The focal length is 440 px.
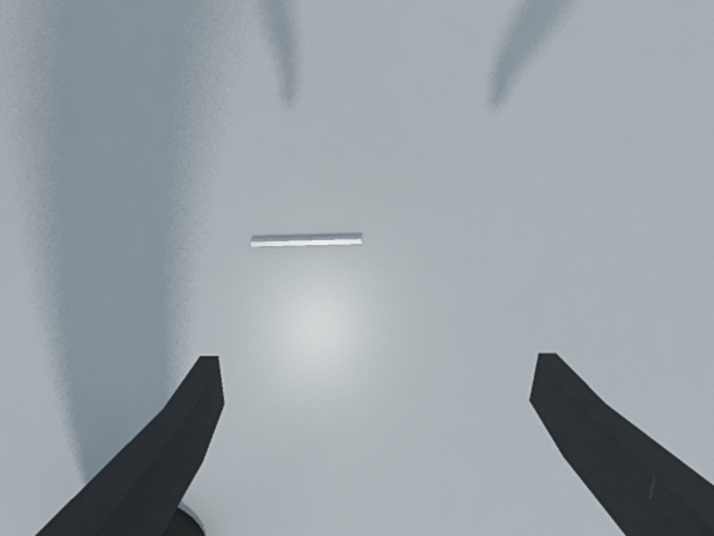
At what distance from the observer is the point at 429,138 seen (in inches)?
8.54

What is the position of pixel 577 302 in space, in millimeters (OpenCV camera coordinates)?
(125, 19, 251)

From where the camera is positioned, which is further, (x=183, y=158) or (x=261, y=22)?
(x=183, y=158)

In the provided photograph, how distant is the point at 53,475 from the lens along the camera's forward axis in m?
0.290

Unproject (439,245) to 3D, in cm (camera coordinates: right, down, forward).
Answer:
(4.5, -1.2, 23.7)

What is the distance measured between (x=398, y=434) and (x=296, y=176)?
17.5cm

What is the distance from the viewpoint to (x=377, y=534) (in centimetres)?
31.6

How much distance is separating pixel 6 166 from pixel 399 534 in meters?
0.332

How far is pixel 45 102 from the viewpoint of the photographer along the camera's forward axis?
208 millimetres

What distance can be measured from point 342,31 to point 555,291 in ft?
0.576

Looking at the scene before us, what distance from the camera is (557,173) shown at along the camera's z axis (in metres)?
0.224

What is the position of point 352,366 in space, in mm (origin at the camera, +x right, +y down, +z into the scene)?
(-2, 59, 264)

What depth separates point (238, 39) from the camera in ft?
0.655

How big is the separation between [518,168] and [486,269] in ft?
0.184

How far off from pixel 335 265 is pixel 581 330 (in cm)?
14.9

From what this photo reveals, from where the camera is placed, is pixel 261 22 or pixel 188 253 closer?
pixel 261 22

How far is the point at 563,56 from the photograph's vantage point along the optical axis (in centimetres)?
20.5

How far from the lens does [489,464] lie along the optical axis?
29.4 cm

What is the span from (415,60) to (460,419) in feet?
0.691

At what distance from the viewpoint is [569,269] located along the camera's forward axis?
0.244m
